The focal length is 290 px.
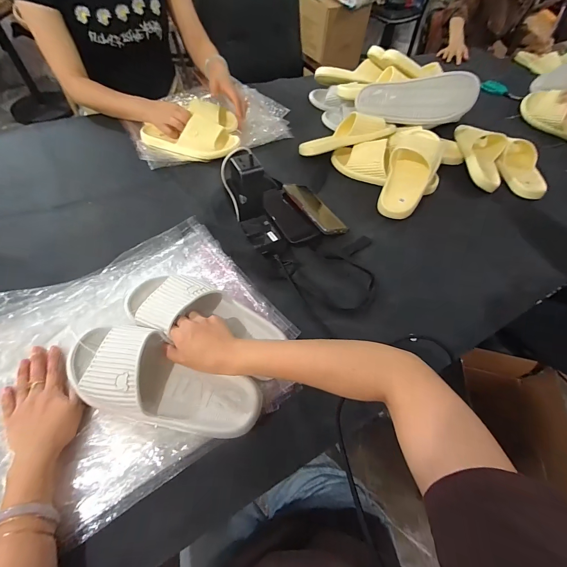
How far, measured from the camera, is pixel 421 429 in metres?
0.262

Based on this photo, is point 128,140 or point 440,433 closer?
point 440,433

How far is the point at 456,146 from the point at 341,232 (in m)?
0.478

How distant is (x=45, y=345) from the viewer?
44.4 cm

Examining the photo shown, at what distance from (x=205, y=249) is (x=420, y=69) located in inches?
31.50

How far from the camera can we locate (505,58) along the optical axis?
174.9 centimetres

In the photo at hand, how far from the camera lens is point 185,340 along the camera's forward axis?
0.386 m

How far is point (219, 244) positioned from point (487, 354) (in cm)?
109.0

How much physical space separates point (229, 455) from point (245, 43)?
1.746 m

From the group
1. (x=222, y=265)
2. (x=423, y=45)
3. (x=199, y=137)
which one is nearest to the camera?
(x=222, y=265)

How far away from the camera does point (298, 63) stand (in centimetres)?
151.9

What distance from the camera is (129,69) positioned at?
2.847 ft

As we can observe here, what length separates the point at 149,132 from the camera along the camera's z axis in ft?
2.526

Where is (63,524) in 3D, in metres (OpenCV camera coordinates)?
(-0.252, 0.277, 0.337)

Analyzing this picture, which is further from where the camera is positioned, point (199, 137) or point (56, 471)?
point (199, 137)

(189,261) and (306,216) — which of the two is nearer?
(189,261)

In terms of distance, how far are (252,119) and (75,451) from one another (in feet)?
2.826

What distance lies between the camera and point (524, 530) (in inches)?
6.97

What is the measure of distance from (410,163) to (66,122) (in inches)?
35.48

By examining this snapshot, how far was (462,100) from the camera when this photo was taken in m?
0.718

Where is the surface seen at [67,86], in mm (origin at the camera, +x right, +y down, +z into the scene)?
(-596, -544, 809)

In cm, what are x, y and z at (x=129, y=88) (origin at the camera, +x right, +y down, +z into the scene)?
(-46.8, -59.2, 89.2)

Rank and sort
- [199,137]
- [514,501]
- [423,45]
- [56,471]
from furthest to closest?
[423,45] → [199,137] → [56,471] → [514,501]
